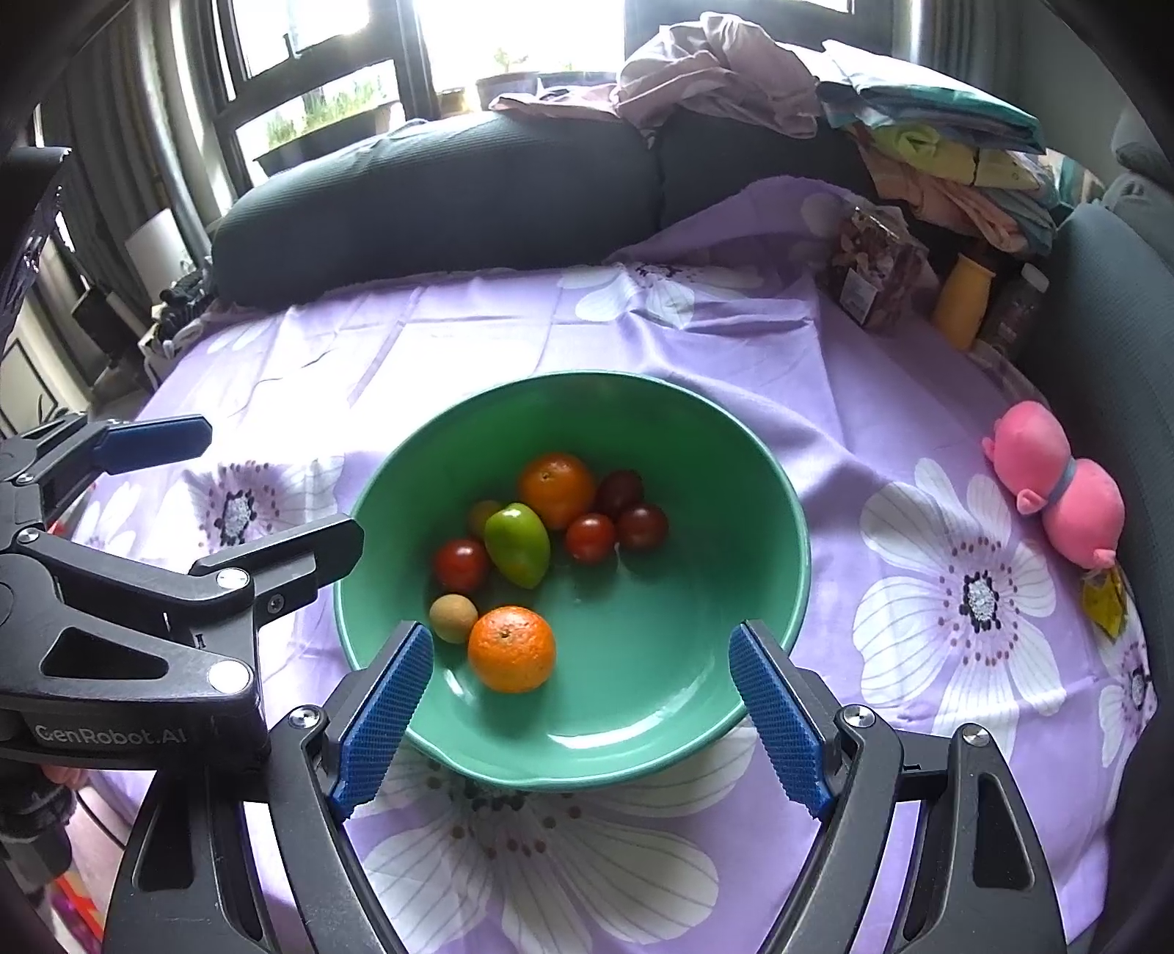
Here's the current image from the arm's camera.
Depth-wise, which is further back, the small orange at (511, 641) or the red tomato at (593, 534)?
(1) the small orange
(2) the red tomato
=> 2
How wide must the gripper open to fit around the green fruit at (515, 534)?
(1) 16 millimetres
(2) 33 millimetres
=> 2
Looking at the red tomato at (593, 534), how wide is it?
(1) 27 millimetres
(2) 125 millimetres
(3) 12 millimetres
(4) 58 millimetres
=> 1
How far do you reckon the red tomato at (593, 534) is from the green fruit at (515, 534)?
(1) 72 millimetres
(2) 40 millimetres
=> 2
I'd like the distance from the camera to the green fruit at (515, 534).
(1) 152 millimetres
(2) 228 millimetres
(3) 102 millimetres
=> 2
